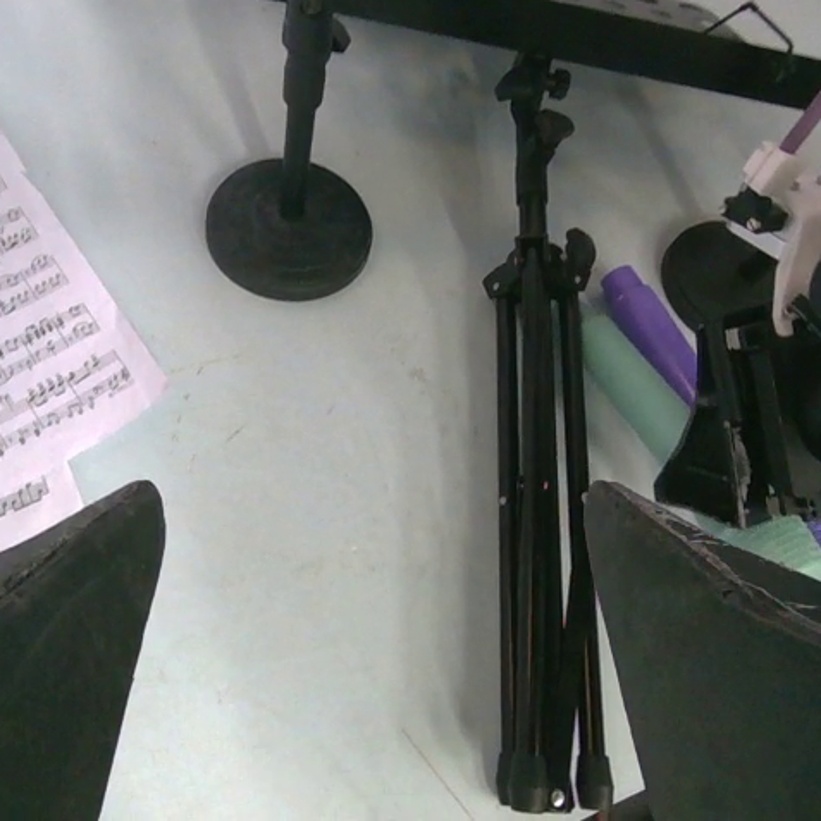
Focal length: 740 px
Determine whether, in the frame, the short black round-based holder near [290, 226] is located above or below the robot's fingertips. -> above
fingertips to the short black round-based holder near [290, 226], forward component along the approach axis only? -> approx. 32.1 cm
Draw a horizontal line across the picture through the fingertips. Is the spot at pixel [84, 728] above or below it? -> below
